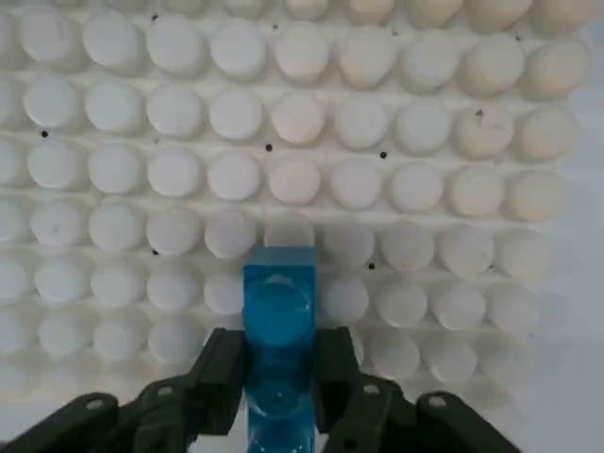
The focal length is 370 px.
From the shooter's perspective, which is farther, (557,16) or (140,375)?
(140,375)

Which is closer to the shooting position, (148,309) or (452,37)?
(452,37)

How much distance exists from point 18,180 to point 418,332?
234mm

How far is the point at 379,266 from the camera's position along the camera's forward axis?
201 mm

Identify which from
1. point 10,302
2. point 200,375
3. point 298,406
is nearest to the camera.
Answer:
point 200,375

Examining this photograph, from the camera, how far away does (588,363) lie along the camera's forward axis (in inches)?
8.79

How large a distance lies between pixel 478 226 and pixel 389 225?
4.7 cm

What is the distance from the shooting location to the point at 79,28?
18.1 cm

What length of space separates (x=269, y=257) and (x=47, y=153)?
13.5 cm

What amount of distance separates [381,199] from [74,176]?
163 millimetres

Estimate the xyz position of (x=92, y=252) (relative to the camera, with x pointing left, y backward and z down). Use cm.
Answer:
(12.0, -20.5, 1.2)

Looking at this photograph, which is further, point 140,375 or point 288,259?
point 140,375

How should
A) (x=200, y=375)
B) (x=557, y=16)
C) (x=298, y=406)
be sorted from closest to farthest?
(x=200, y=375) < (x=298, y=406) < (x=557, y=16)

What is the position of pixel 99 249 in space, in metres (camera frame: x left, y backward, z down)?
(0.115, -0.204, 0.011)

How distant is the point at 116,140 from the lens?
19.4 cm

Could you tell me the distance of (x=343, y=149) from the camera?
0.193 m

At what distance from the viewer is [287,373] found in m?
0.131

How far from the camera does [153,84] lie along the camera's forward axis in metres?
0.190

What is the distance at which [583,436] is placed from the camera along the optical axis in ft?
0.763

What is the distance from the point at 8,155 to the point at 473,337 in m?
0.270

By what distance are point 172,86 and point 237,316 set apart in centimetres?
12.6

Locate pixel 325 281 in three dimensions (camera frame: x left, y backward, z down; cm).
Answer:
(-1.1, -19.9, 2.8)

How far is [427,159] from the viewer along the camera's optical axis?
0.629ft
